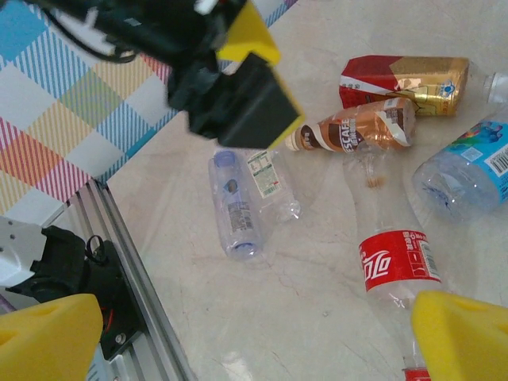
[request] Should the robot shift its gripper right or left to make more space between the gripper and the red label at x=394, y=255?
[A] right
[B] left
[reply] [B] left
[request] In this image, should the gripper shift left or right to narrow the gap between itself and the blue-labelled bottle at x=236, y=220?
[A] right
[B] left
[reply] [B] left
